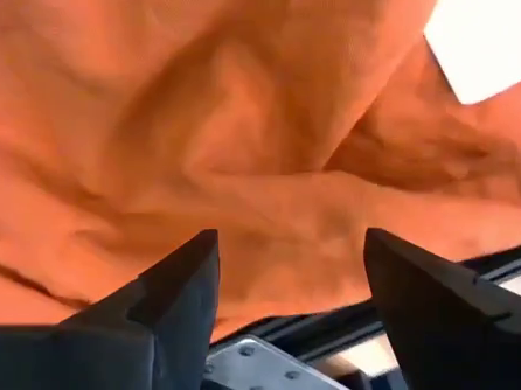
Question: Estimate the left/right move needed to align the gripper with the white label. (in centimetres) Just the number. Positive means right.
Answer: 7.8

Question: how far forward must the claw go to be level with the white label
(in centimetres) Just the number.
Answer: 5.9

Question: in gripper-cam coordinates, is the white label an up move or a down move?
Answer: up

